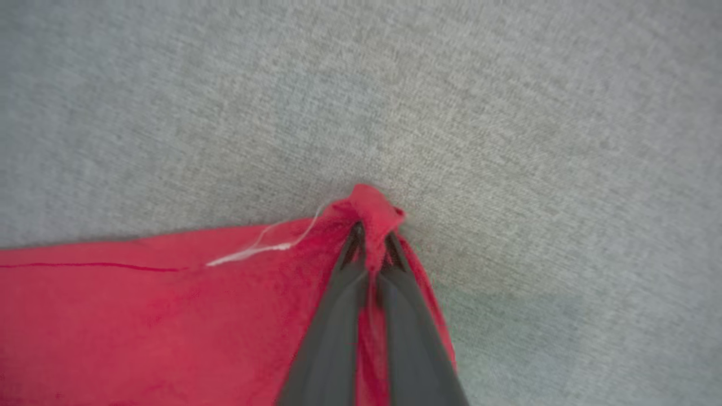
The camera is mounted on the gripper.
Query: Report the point-to-point distance between the garment @ 141,315 and pixel 242,131. Report lengths in millimetres. Digits only.
Result: 76
Query: is the garment @ 141,315 further away than 200 mm from cam
(yes/no)
Result: No
Query: If you measured straight from pixel 551,32 to pixel 348,54 with a ruler, what would you get, in millimetres? Digits only.
Result: 57
Query: What's the length of the vector from pixel 438,196 to pixel 480,190, in millimetres? Digits only.
Result: 13
Query: Depth of pixel 438,196 from the viewer, in millimetres? Digits only.
Result: 84
Query: Camera distance of pixel 242,131, in millimetres? Digits only.
Result: 80
Query: Where along the depth axis is pixel 205,350, counting from the camera, in millimetres? Digits only.
Result: 98
Query: Depth of pixel 551,32 from the viewer, in millimetres? Digits only.
Result: 75
